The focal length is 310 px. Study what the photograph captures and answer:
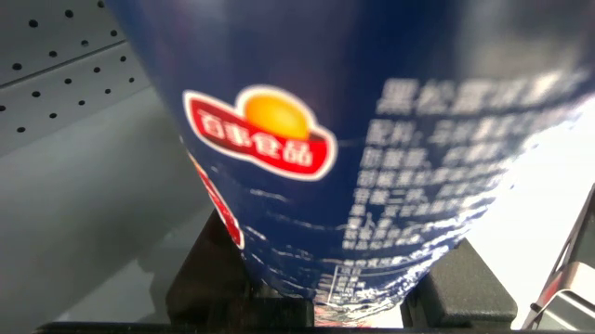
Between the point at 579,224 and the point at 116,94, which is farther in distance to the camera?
the point at 579,224

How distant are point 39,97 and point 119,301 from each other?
180mm

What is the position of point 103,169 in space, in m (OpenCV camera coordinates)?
(-0.159, -0.001, 0.248)

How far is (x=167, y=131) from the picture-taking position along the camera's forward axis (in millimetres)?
282

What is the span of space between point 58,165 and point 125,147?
5.1cm

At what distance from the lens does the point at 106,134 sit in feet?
0.885

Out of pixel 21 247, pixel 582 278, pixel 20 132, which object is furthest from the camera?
pixel 582 278

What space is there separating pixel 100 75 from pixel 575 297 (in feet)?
1.710

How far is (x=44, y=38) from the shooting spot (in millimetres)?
224

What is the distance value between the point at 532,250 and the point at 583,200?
0.462 feet

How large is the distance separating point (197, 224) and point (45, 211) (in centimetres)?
10.8

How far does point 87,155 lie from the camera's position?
0.834 ft

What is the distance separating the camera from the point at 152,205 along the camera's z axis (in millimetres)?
237

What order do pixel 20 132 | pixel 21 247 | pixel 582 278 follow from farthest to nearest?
1. pixel 582 278
2. pixel 20 132
3. pixel 21 247

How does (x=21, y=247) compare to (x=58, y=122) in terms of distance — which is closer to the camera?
(x=21, y=247)

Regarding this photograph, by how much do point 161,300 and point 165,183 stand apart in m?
0.092

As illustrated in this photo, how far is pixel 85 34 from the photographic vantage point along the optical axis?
0.800 ft

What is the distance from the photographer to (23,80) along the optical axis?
23.0 cm

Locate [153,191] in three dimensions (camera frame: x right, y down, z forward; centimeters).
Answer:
(-11.5, 1.7, 24.4)

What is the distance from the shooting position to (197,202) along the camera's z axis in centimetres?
24.3

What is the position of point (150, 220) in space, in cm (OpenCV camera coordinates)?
(-11.1, 3.8, 23.0)

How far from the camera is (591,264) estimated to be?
339 mm

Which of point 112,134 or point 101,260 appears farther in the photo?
point 112,134
